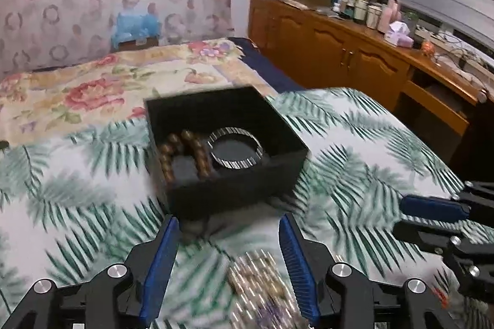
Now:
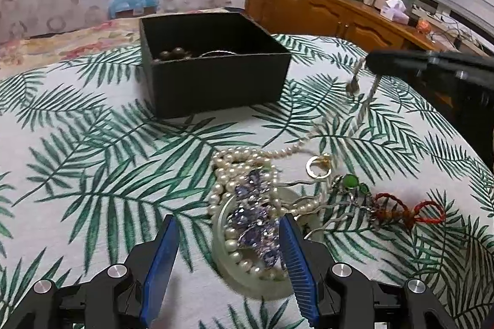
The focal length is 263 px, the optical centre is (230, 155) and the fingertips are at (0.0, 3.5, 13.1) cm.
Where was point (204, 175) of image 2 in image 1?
[225, 292]
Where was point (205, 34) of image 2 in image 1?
[213, 113]
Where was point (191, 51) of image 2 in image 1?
[199, 134]
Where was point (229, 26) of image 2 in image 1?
[239, 103]
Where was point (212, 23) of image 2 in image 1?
[221, 99]
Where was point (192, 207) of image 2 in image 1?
[216, 325]
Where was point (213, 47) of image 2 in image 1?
[222, 126]
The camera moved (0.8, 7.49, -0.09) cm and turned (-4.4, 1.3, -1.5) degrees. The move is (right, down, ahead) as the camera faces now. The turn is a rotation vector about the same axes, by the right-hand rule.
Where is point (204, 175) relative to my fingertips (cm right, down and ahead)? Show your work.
In image 1: (225, 292)
Lens distortion: too large to triangulate
Estimated depth ≈ 19.0 cm
Right of the camera = (x - centre x) · depth / focal length = (204 - 230) · 19.0 / 263 = -1.9 cm
Down from the camera = (y - centre y) · depth / focal length = (175 - 155) · 19.0 / 263 = 1.4 cm
From the fingertips = (right, down, depth) - fingertips = (-1.9, 1.4, 19.0) - (0.0, 3.5, 13.1) = (-1.9, -2.1, 5.9) cm
Between the fingers? no
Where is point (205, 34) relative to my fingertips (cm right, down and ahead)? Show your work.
In image 1: (213, 113)
Lens distortion: too large to triangulate
Estimated depth ≈ 29.8 cm
Right of the camera ≈ -3.0 cm
Down from the camera ≈ -14.9 cm
From the fingertips = (right, down, depth) - fingertips = (-3.0, -14.9, 29.8) - (0.0, 3.5, 13.1) = (-3.0, -18.4, 16.7) cm
Between the fingers? no
